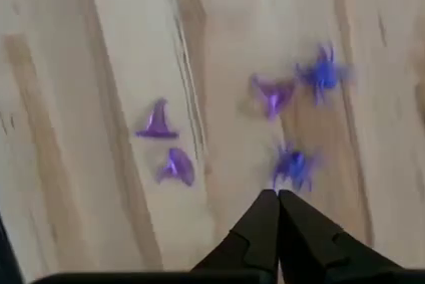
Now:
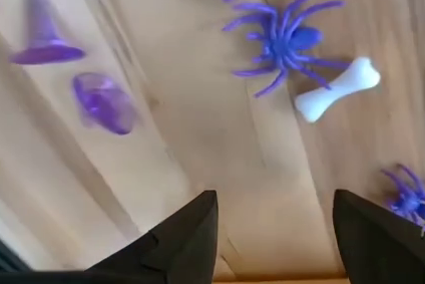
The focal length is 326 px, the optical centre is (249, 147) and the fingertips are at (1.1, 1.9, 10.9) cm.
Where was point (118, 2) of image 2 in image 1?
[207, 114]
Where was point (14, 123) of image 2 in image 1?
[103, 177]
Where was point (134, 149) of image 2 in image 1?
[186, 200]
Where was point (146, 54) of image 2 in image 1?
[213, 143]
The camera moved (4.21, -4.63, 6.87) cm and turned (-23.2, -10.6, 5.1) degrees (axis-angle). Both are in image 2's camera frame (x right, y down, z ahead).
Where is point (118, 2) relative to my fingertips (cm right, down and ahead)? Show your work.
Match in image 1: (207, 114)
Lens distortion: small
Corrected for the turn = (207, 114) rotated by (23.2, 10.6, -5.1) degrees = (257, -31)
Shift in x = 257 - 118 = 139 px
Pixels from centre = 257 - 249 = 8 px
Depth = (focal length * move right - pixels from centre * move ahead) / shift = (326 * 4.21 - 8 * 6.87) / 139 = (1372.46 - 54.96) / 139 = 1317.5 / 139 = 9.5 cm
Right of the camera = (x - centre x) * depth / focal length = (118 - 249) * 9.5 / 326 = -3.8 cm
Down from the camera = (y - centre y) * depth / focal length = (2 - 147) * 9.5 / 326 = -4.2 cm
From the fingertips = (right, down, depth) - fingertips = (-3.8, -4.2, 9.5) - (1.1, 1.9, 10.9) = (-4.9, -6.1, -1.4) cm
Would the fingertips close on that exact spot? no
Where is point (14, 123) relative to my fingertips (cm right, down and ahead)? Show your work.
Match in image 1: (103, 177)
Lens distortion: small
Corrected for the turn = (103, 177) rotated by (23.2, 10.6, -5.1) degrees = (164, 54)
Shift in x = 164 - 14 = 150 px
Pixels from centre = 164 - 249 = -85 px
Depth = (focal length * move right - pixels from centre * move ahead) / shift = (326 * 4.21 - (-85) * 6.87) / 150 = (1372.46 - (-583.95)) / 150 = 1956.41 / 150 = 13.0 cm
Right of the camera = (x - centre x) * depth / focal length = (14 - 249) * 13.0 / 326 = -9.4 cm
Down from the camera = (y - centre y) * depth / focal length = (123 - 147) * 13.0 / 326 = -1.0 cm
From the fingertips = (right, down, depth) - fingertips = (-9.4, -1.0, 13.0) - (1.1, 1.9, 10.9) = (-10.5, -2.9, 2.1) cm
Would the fingertips close on that exact spot? no
